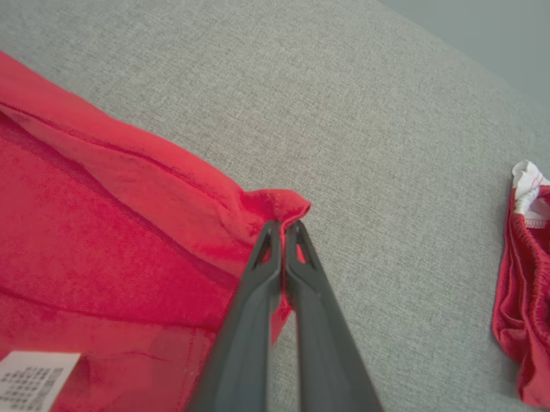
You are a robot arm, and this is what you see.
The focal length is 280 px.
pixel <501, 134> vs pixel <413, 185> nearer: pixel <413, 185>
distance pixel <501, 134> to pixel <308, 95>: 7 inches
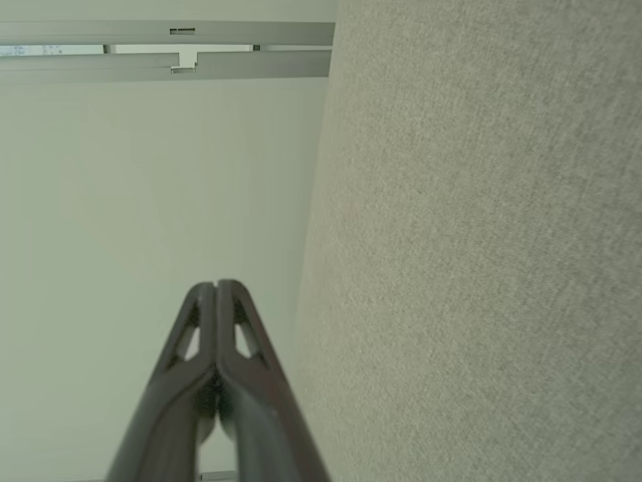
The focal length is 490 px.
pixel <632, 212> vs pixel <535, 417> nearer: pixel <632, 212>
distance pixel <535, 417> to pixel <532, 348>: 1 inch
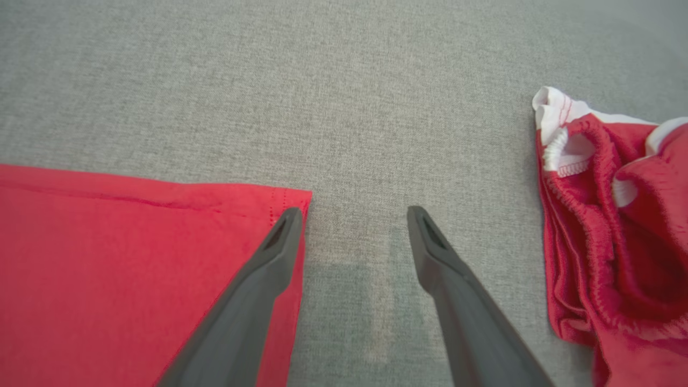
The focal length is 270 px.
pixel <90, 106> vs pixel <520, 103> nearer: pixel <90, 106>
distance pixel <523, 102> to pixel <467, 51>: 2 inches
